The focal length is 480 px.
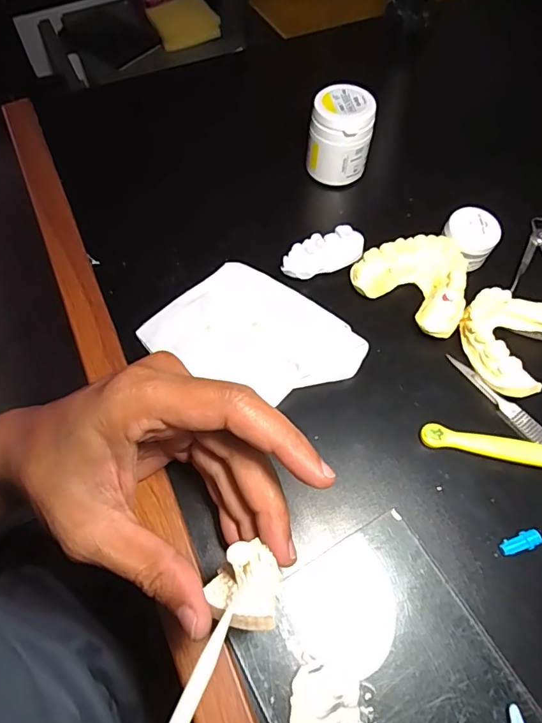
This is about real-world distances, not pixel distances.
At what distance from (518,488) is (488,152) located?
1.198ft

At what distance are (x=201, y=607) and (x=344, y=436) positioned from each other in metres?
0.122

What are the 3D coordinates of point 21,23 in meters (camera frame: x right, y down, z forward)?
(-0.465, -0.629, 0.879)

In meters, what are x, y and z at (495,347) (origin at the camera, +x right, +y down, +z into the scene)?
(0.128, -0.008, 0.277)

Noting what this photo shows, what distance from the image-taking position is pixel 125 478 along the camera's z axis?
0.636 feet

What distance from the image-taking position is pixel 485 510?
248 mm

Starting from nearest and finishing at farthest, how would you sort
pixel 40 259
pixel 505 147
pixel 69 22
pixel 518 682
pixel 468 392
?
pixel 518 682
pixel 468 392
pixel 505 147
pixel 69 22
pixel 40 259

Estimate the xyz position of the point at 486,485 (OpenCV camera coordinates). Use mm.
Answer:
(113, 65, 254)

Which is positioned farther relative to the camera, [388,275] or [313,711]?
[388,275]

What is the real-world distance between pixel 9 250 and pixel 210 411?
1531 millimetres

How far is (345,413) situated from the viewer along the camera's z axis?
0.271m

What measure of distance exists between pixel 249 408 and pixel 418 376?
14.5 cm

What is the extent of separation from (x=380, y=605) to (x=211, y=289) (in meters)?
0.198

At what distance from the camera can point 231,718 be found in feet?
0.655

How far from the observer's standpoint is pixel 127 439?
184 millimetres

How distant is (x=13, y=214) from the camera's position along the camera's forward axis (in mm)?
1428

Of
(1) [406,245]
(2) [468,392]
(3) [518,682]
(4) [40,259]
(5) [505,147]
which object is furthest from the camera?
(4) [40,259]

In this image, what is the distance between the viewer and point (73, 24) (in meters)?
0.841

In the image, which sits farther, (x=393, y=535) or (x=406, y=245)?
(x=406, y=245)

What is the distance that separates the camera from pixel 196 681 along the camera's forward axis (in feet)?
0.518

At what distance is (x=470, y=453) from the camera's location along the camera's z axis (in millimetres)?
259

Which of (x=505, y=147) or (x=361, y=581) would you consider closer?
(x=361, y=581)

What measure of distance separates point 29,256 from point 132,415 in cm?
149.7
